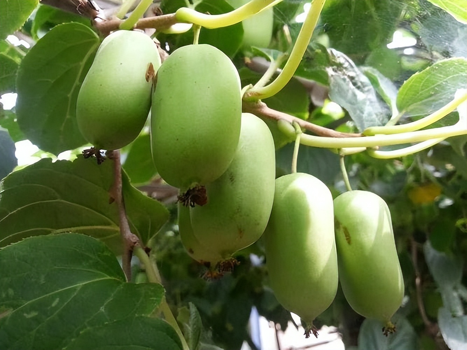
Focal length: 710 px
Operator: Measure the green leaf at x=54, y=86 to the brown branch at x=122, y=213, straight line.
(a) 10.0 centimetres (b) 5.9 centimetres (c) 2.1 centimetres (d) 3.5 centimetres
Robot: (d)
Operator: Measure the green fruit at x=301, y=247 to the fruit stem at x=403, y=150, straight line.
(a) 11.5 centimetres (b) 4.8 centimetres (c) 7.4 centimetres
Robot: (b)
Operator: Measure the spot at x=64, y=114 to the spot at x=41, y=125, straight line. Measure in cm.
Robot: 0.7 centimetres
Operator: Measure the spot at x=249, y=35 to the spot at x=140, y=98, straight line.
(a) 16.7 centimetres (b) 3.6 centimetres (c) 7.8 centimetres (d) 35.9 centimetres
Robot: (c)
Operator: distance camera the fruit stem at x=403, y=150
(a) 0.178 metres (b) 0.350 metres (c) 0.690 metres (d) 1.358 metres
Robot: (a)
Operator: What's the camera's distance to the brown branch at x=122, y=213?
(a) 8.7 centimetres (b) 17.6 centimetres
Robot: (b)
